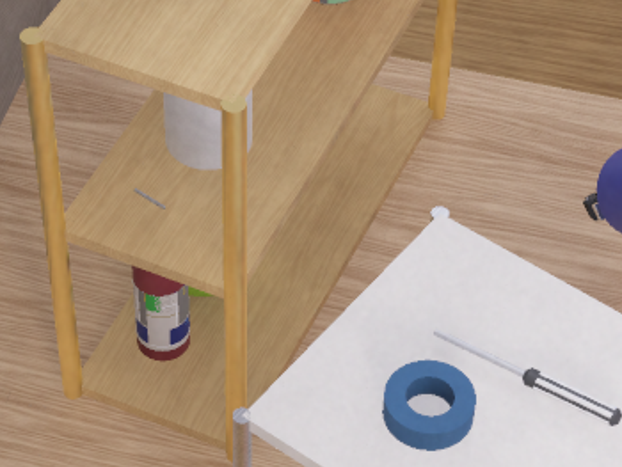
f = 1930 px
- How far off is the screwdriver seen at (548, 386) from whoever took this picture?
a: 1.27 metres b: 0.81 metres
- a
- Along the viewing direction, how far away is the point at (382, 340)?
a: 2.08 metres b: 0.82 metres c: 1.31 metres
- c
- If I'm looking through this camera, how far away is the point at (358, 212)?
a: 1.91 metres b: 4.18 metres
- a
- Find the depth of the point at (557, 409).
a: 0.35 metres b: 0.66 metres c: 1.27 metres
- c
- How far is the point at (66, 382) from me, looking through this camera?
a: 1.75 metres b: 0.80 metres c: 2.59 metres d: 1.18 metres
- a
- Estimate the camera's range to the point at (605, 126).
a: 3.65 metres b: 2.01 metres c: 6.62 metres d: 1.11 metres
- b
- Give me the direct distance from the point at (255, 189) to the screwdriver seen at (548, 386).
a: 0.30 metres b: 0.44 metres
- b
